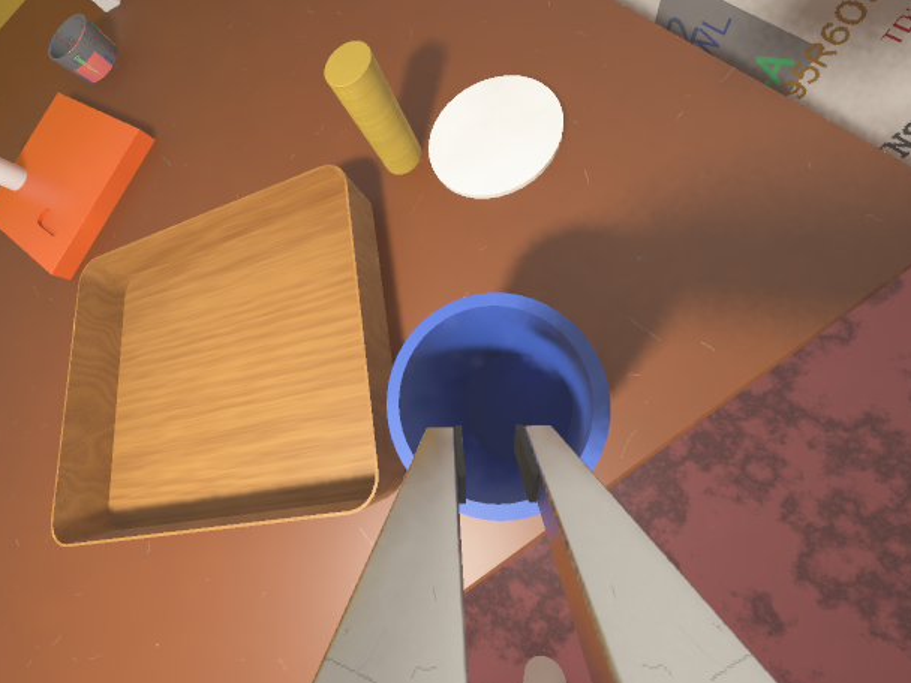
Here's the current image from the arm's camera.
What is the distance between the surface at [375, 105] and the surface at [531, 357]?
around 16 cm

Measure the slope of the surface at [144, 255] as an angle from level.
around 90 degrees

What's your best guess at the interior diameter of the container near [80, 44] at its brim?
around 5 cm

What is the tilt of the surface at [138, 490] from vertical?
around 90 degrees

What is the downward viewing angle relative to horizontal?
around 71 degrees

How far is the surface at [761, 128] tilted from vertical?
around 90 degrees

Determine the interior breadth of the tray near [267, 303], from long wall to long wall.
around 20 cm

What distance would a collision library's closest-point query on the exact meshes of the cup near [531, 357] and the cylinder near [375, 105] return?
around 14 cm

